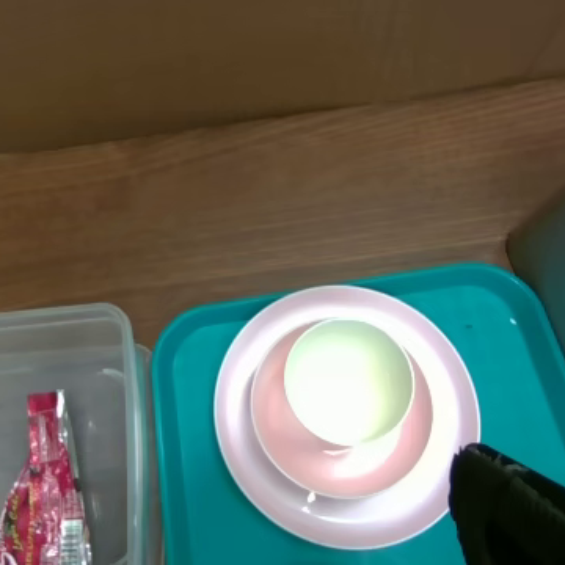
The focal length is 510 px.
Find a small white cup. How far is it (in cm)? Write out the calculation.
Pixel: (350, 371)
Edge pixels: (284, 382), (413, 382)
Apparent size = 413 - 284 = 129 px
Real size ≈ 7.4 cm
Depth = focal length · real size / apparent size = 510 · 7.4 / 129 = 29.3 cm
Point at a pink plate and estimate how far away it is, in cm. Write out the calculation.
Pixel: (371, 523)
Edge pixels: (291, 533), (395, 301)
Apparent size = √((395 - 291)² + (533 - 301)²) = 254 px
Real size ≈ 18.3 cm
Depth = focal length · real size / apparent size = 510 · 18.3 / 254 = 36.7 cm
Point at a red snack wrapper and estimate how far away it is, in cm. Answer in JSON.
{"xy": [43, 535], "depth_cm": 35.7}
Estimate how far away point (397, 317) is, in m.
0.39
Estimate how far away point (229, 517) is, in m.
0.37
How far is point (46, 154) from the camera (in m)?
0.52
